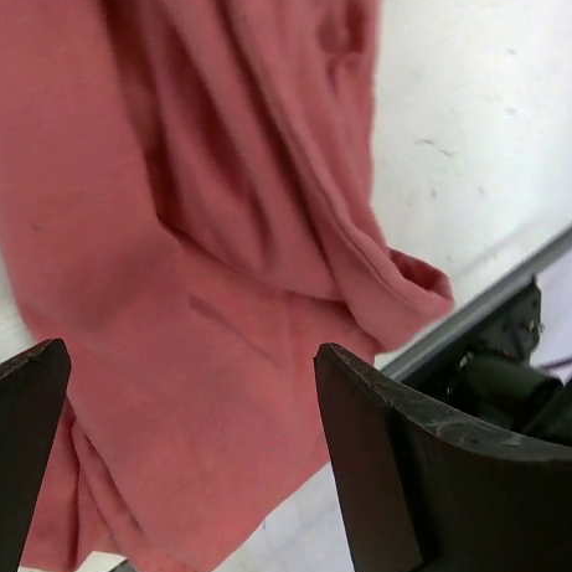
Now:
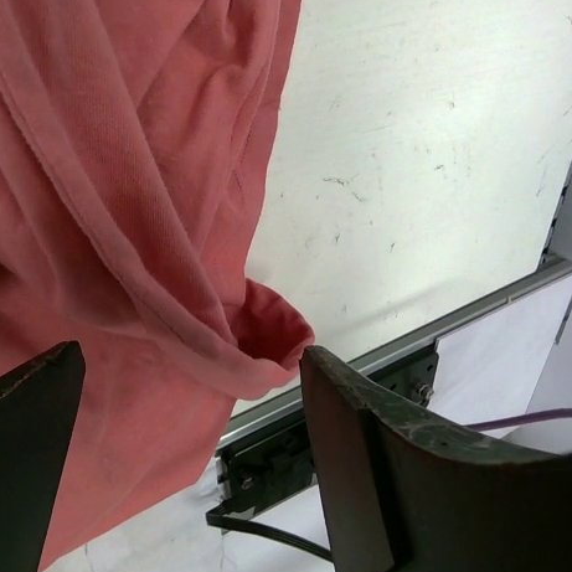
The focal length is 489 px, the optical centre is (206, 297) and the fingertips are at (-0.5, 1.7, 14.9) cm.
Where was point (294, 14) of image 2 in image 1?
[378, 4]
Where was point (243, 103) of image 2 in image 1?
[361, 83]
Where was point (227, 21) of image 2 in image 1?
[340, 21]
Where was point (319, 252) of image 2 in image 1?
[421, 209]
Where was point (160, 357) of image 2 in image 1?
[318, 320]
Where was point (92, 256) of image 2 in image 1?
[303, 218]
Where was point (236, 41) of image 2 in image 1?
[349, 34]
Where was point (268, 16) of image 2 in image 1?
[372, 8]
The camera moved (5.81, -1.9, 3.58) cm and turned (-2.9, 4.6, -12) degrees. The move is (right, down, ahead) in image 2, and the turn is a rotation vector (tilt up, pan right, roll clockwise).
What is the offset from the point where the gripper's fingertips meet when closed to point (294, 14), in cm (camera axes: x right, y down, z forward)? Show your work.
Same point in image 1: (378, 4)
Lens distortion: small
With the camera's turn undone = (378, 4) rotated by (2.9, -4.6, 12) degrees = (399, 18)
Shift in x = 399 - 294 = 105 px
Pixels from centre = 399 - 206 = 193 px
Depth = (focal length * move right - pixels from centre * move ahead) / shift = (489 * 5.81 - 193 * 3.58) / 105 = (2841.09 - 690.94) / 105 = 2150.15 / 105 = 20.5 cm
Right of the camera = (x - centre x) * depth / focal length = (294 - 206) * 20.5 / 489 = 3.7 cm
Down from the camera = (y - centre y) * depth / focal length = (14 - 297) * 20.5 / 489 = -11.9 cm
From the fingertips = (right, down, depth) - fingertips = (3.7, -11.9, 20.5) - (-0.5, 1.7, 14.9) = (4.2, -13.6, 5.6) cm
Between the fingers? no
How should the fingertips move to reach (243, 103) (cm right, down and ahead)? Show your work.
Same point in image 1: (361, 83)
Lens distortion: small
With the camera's turn undone = (361, 83) rotated by (2.9, -4.6, 12) degrees = (365, 92)
Shift in x = 365 - 243 = 122 px
Pixels from centre = 365 - 206 = 159 px
Depth = (focal length * move right - pixels from centre * move ahead) / shift = (489 * 5.81 - 159 * 3.58) / 122 = (2841.09 - 569.22) / 122 = 2271.87 / 122 = 18.6 cm
Right of the camera = (x - centre x) * depth / focal length = (243 - 206) * 18.6 / 489 = 1.4 cm
Down from the camera = (y - centre y) * depth / focal length = (103 - 297) * 18.6 / 489 = -7.4 cm
From the fingertips = (right, down, depth) - fingertips = (1.4, -7.4, 18.6) - (-0.5, 1.7, 14.9) = (1.9, -9.1, 3.7) cm
Between the fingers? no
